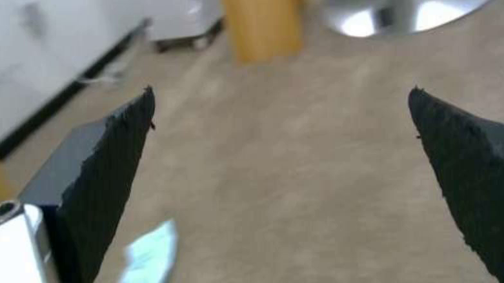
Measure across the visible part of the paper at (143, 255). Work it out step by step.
Physical size ≈ 10.4 cm
Edge pixels: (125, 250), (174, 264)
Size in the image = √((174 - 125)² + (264 - 250)²) = 51 px
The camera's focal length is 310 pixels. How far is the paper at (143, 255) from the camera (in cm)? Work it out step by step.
Distance = focal length × physical size / size in the image = 310 × 10.4 / 51 = 63.2 cm
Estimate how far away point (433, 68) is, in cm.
75.8
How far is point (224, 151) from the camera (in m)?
0.79
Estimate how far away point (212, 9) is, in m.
1.31
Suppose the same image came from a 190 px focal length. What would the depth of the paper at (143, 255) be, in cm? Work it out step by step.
Distance = focal length × physical size / size in the image = 190 × 10.4 / 51 = 38.7 cm
